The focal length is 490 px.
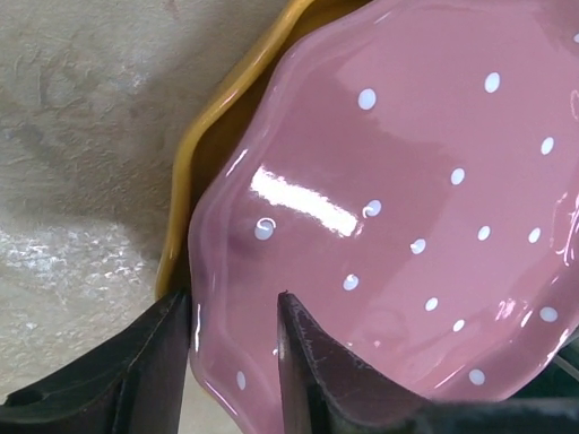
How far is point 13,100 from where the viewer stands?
0.125 meters

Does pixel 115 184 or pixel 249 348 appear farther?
pixel 249 348

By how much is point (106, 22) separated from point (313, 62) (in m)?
0.058

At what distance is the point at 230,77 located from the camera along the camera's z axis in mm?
148

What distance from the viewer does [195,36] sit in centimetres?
14.1

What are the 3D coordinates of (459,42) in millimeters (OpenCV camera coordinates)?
(55, -57, 161)

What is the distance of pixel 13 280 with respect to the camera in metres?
0.147

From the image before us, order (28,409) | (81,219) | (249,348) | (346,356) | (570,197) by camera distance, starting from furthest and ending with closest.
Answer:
(570,197)
(249,348)
(81,219)
(346,356)
(28,409)

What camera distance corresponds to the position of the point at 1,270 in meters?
0.144

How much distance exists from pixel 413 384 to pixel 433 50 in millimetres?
144

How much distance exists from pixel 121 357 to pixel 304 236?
0.088m

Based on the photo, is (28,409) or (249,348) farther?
(249,348)

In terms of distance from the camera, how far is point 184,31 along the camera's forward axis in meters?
0.139

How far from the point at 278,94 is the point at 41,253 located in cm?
8.8

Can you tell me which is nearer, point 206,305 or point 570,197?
point 206,305

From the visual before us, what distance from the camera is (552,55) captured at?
0.600ft

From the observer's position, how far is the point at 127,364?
0.282 feet

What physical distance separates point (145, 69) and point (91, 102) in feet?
0.059

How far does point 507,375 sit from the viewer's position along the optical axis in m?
0.228

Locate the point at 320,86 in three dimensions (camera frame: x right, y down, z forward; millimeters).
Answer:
(9, -39, 146)

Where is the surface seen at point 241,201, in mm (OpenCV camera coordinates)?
(-15, -5, 150)

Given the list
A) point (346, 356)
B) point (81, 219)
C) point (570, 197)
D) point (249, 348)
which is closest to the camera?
point (346, 356)

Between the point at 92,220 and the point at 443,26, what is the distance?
0.127 metres
